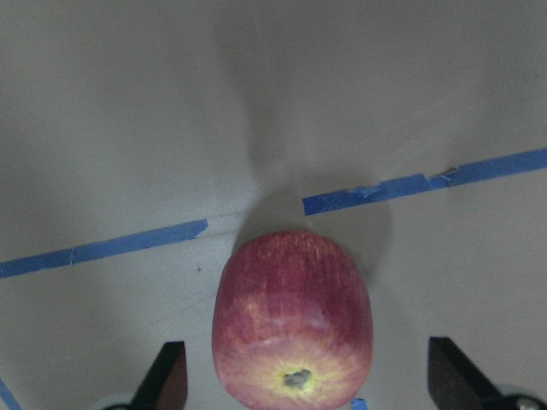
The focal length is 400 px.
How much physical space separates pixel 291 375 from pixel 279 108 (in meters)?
0.12

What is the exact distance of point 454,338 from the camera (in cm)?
22.5

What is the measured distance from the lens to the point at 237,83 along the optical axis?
0.18m

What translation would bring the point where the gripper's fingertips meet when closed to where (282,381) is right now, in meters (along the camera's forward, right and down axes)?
(0.004, -0.009, 0.015)

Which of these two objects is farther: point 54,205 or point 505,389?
point 505,389

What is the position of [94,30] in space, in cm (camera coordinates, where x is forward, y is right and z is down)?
(17.3, -7.9, -7.6)

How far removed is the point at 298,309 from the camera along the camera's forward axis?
153 millimetres

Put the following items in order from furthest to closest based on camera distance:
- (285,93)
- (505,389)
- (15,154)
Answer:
(505,389) > (15,154) > (285,93)

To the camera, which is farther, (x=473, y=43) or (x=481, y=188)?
(x=481, y=188)

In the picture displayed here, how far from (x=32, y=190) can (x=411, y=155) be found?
0.629ft

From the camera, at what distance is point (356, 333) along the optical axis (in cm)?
15.7

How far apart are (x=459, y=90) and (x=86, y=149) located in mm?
175

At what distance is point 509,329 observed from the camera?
220 mm

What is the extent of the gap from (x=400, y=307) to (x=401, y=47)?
0.13 meters

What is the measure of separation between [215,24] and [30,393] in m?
0.27

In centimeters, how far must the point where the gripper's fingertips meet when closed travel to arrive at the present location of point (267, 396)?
2.9

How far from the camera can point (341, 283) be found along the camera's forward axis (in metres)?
0.17

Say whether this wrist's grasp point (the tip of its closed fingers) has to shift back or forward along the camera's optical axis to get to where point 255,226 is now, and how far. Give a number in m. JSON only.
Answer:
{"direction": "forward", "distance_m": 0.046}

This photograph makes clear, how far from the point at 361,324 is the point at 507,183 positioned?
0.10m

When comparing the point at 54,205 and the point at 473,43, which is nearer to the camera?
the point at 473,43

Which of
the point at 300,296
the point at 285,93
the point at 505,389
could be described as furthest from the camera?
the point at 505,389

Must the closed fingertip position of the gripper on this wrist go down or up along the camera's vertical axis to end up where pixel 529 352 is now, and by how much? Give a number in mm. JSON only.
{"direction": "down", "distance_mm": 27}

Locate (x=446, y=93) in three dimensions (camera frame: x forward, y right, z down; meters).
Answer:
(0.172, 0.074, -0.048)

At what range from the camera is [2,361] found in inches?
10.27

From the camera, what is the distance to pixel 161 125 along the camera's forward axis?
0.19m

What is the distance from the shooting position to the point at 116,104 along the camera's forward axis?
185mm

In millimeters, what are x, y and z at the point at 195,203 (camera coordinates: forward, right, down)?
(203, -41, -1)
